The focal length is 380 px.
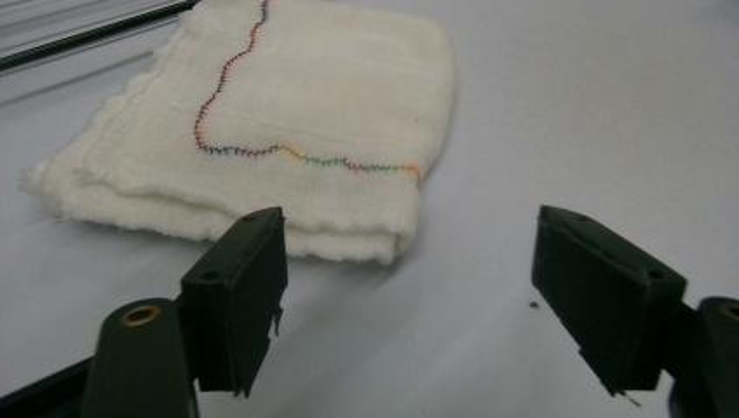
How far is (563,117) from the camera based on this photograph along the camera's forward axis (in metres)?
0.195

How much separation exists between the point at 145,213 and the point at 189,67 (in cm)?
7.1

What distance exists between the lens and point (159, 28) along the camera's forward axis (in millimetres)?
200

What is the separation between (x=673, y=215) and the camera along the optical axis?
167 mm

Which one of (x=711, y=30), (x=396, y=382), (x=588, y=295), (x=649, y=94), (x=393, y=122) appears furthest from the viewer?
(x=711, y=30)

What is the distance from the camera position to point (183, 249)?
0.440ft

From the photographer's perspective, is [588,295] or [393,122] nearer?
[588,295]

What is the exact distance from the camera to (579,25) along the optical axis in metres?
0.246

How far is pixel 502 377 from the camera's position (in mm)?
122

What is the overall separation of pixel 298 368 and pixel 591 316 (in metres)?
0.083

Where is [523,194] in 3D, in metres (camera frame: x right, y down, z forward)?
(0.068, -0.006, 0.164)

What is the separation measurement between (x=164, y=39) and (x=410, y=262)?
17.2cm

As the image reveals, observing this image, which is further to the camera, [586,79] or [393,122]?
[586,79]

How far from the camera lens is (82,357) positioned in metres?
0.112

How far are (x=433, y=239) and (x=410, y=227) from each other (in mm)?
17

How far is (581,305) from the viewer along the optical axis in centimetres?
8.2

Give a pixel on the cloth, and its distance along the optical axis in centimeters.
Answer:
[288,131], 14.9 centimeters

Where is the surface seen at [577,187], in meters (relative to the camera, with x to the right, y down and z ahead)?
(0.095, -0.010, 0.170)
